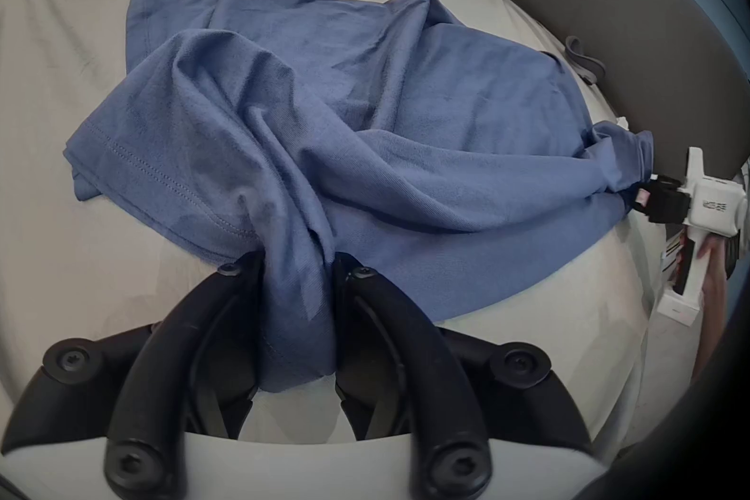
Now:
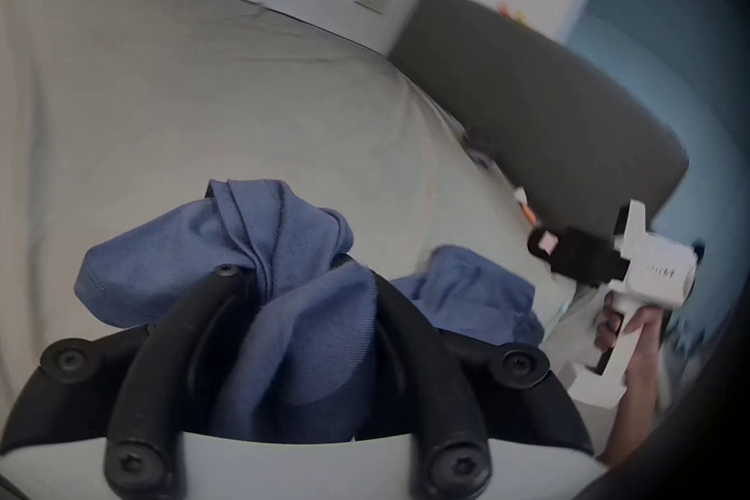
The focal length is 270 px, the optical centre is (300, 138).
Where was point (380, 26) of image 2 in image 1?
out of view
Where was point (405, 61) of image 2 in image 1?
out of view
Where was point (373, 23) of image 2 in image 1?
out of view
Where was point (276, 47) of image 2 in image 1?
out of view
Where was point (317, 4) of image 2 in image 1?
out of view
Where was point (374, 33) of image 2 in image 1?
out of view
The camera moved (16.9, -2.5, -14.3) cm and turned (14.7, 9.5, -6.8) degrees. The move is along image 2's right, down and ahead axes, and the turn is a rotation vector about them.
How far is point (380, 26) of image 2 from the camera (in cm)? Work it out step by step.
Same point in image 1: out of view, so can't triangulate
Depth by eye ≈ 140.9 cm
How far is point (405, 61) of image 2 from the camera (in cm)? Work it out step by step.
Same point in image 1: out of view, so can't triangulate
Depth by eye ≈ 131.1 cm
